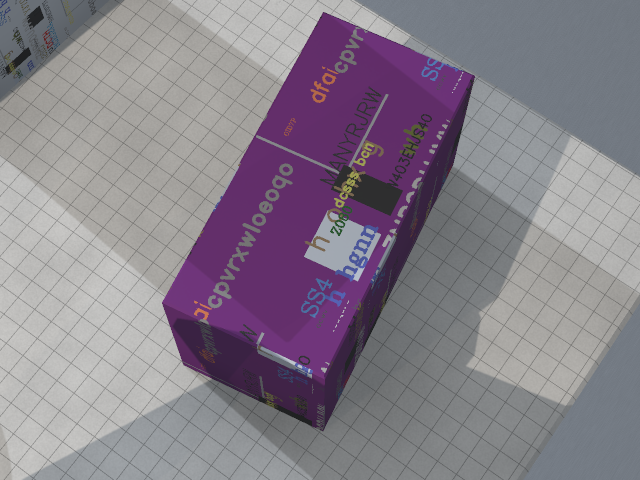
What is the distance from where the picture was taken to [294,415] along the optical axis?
1.581 ft

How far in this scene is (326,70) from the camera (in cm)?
45.3

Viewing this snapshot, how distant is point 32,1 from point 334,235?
0.546ft

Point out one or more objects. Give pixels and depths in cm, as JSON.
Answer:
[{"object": "box", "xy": [319, 220], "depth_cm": 43.2}]

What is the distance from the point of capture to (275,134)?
444 millimetres

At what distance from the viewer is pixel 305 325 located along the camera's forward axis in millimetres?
419

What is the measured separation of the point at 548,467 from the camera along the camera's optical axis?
139.8 cm

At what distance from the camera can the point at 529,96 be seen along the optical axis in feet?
5.121

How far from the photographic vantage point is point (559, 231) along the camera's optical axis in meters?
0.515

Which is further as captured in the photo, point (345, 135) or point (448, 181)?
point (448, 181)

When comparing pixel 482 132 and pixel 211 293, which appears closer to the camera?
pixel 211 293

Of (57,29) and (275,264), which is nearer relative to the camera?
(275,264)

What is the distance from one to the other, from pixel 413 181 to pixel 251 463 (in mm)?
126

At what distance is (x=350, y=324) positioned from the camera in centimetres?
42.0

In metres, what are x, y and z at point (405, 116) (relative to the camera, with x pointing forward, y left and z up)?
(0.447, -0.030, 0.043)

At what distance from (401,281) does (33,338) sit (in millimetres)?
145

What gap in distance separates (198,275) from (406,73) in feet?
0.339

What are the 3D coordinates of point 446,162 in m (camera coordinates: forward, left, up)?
(0.491, -0.048, 0.030)
